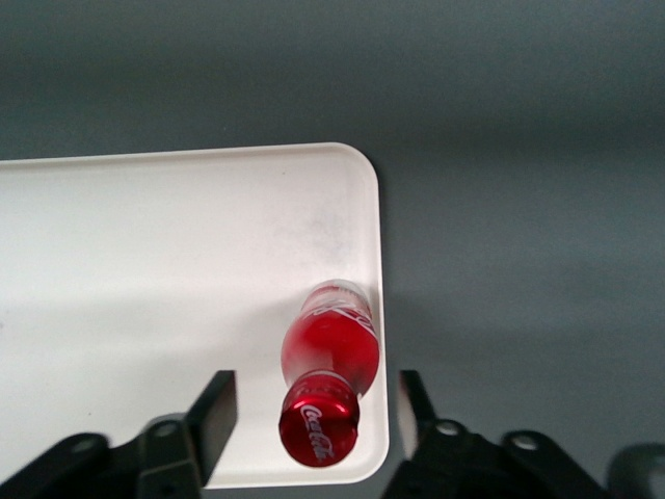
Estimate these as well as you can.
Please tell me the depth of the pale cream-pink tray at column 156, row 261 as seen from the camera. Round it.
32 cm.
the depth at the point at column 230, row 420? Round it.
14 cm.
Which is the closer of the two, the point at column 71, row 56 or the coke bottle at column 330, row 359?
The coke bottle at column 330, row 359.
